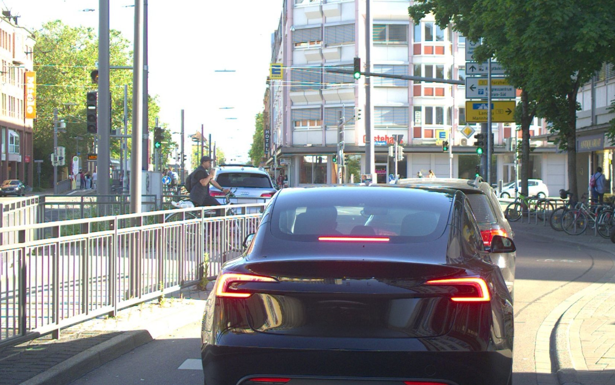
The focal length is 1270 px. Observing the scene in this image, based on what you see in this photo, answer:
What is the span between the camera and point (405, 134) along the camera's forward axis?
76.7m

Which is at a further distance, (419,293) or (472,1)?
(472,1)

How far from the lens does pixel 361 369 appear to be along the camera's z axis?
22.5 ft

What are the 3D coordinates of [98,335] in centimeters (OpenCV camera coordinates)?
(-178, 121, 1079)

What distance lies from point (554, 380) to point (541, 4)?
63.5ft

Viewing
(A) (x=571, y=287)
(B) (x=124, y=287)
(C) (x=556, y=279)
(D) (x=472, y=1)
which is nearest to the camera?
(B) (x=124, y=287)

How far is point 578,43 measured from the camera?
3429 cm

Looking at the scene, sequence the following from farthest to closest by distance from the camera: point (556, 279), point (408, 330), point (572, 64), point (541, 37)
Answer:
point (572, 64), point (541, 37), point (556, 279), point (408, 330)

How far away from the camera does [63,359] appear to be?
9.47 m

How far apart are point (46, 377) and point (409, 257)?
312 cm

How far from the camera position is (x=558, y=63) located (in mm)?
30520

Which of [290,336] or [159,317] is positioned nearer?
[290,336]

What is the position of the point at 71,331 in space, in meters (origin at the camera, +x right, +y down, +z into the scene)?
(-2.03, 1.19, 10.93)

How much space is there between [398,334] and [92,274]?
4730 millimetres

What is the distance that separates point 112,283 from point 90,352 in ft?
5.51

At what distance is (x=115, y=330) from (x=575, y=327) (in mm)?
4558

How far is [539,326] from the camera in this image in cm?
1268

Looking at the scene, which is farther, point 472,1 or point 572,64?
point 472,1

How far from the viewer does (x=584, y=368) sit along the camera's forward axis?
9976 millimetres

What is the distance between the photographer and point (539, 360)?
10.4m

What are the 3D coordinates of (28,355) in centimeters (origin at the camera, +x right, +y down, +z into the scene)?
(-211, 123, 961)

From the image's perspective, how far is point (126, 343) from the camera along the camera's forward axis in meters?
10.4

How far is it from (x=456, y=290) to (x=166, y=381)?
10.2ft
